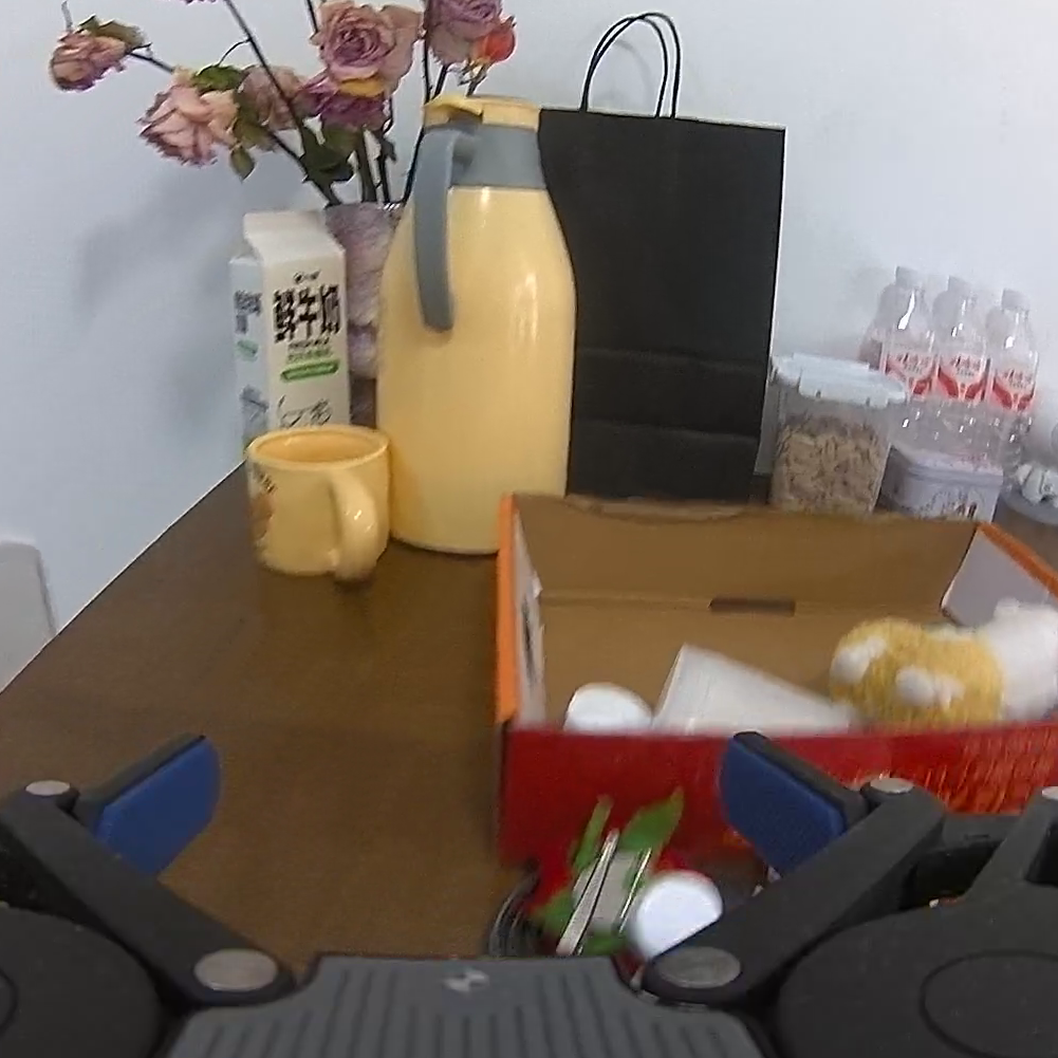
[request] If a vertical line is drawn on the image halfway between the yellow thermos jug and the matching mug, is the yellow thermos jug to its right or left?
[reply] right
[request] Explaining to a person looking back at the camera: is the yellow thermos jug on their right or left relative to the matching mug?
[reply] left
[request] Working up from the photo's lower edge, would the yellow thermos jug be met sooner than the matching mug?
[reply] no
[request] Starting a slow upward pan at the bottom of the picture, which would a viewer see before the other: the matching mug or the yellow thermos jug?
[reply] the matching mug
